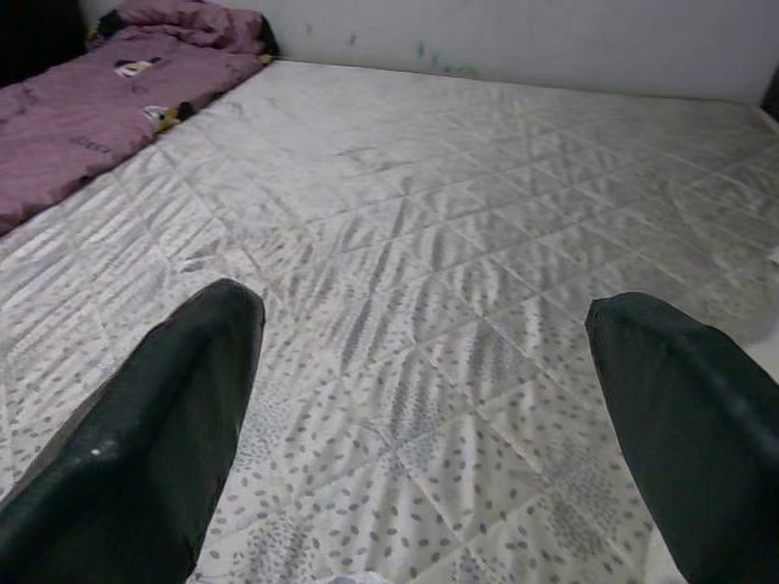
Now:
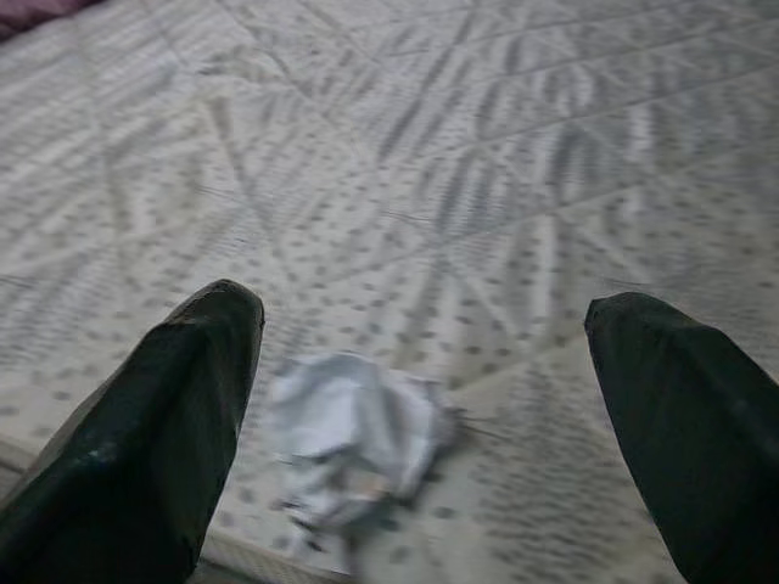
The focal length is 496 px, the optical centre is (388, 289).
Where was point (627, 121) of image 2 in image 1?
[523, 316]
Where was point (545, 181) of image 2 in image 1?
[467, 381]
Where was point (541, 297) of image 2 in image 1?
[468, 491]
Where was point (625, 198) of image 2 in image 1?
[523, 394]
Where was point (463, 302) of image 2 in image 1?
[414, 500]
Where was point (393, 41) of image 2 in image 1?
[343, 236]
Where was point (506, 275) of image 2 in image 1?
[443, 473]
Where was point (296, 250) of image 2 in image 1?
[289, 461]
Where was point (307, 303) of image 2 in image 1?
[302, 511]
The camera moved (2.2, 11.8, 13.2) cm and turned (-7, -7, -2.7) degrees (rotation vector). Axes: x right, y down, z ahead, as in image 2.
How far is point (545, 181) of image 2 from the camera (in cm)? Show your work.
Same point in image 1: (467, 381)
Lens distortion: small
Corrected for the turn = (467, 381) rotated by (7, 7, 2.7) degrees = (526, 326)
Disparity in y = 326 - 181 = 145 px
Pixels from centre = 326 - 289 = 37 px
Depth = (focal length * move down - pixels from centre * move ahead) / disparity = (496 * 11.8 - 37 * 13.2) / 145 = (5852.8 - 488.4) / 145 = 5364.4 / 145 = 37.0 cm
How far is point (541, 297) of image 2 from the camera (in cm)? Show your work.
Same point in image 1: (468, 491)
Lens distortion: small
Corrected for the turn = (468, 491) rotated by (7, 7, 2.7) degrees = (519, 432)
Disparity in y = 432 - 297 = 135 px
Pixels from centre = 432 - 289 = 143 px
Depth = (focal length * move down - pixels from centre * move ahead) / disparity = (496 * 11.8 - 143 * 13.2) / 135 = (5852.8 - 1887.6) / 135 = 3965.2 / 135 = 29.4 cm
